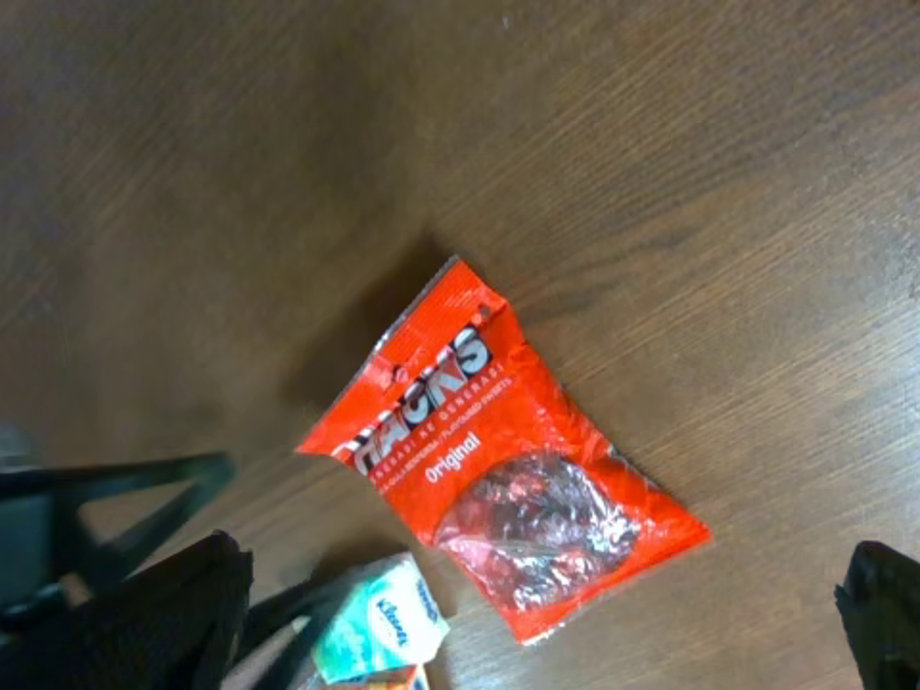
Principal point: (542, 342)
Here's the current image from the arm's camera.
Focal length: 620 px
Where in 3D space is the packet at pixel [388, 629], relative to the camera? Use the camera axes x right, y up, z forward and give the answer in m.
(-0.080, -0.149, 0.322)
